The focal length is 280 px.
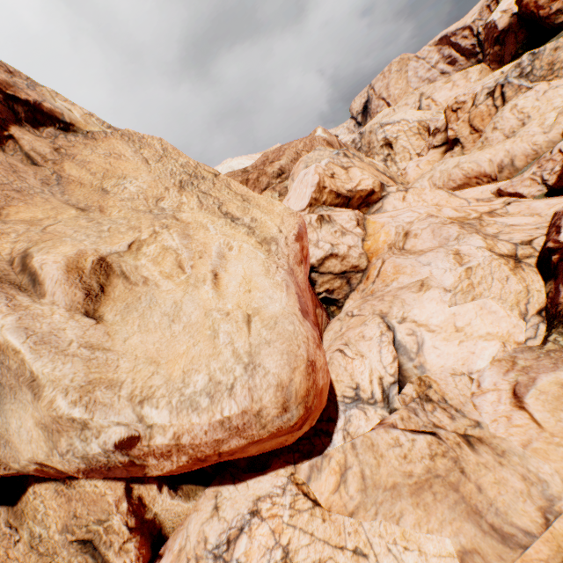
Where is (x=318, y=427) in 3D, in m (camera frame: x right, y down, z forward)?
(1.16, 4.53, 8.70)

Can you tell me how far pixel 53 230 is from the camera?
6.78 m

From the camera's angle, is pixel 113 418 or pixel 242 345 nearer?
pixel 113 418

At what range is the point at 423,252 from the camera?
11.4 meters

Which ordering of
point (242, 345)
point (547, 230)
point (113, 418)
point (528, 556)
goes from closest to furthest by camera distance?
point (113, 418) → point (242, 345) → point (528, 556) → point (547, 230)

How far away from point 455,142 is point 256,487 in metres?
39.5

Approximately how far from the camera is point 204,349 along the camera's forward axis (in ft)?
16.4

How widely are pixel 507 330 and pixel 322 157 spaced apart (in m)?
14.9

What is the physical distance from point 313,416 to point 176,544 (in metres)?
4.50

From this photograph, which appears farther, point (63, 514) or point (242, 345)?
point (63, 514)

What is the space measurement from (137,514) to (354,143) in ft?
196

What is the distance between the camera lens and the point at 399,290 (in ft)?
35.2

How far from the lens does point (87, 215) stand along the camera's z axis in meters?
7.88

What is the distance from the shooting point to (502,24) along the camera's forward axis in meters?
59.4

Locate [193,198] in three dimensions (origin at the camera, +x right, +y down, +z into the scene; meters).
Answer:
(-3.11, -2.96, 10.01)

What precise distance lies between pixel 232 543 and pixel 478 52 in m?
105

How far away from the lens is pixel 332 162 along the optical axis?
17.7 meters

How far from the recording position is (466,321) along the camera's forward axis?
9148 millimetres

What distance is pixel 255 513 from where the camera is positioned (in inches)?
255

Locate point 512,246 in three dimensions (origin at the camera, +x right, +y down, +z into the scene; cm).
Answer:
(831, -125, 1013)

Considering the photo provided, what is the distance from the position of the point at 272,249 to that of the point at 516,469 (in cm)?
784

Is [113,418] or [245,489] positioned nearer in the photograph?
[113,418]

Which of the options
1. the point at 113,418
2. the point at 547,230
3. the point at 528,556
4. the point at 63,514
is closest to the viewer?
the point at 113,418
